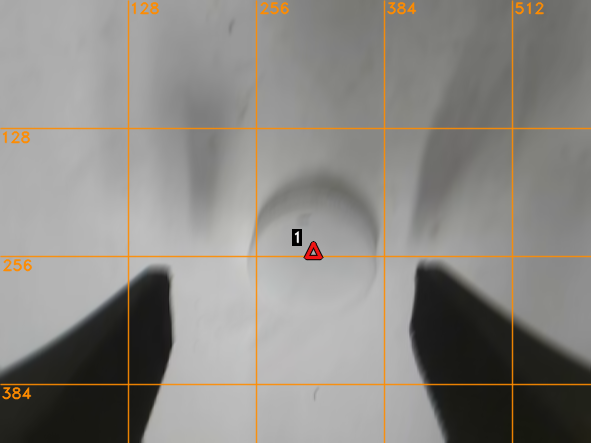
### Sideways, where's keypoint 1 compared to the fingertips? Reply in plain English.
Approximately 6mm right.

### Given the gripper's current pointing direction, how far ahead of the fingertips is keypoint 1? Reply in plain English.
About 18mm, forward only.

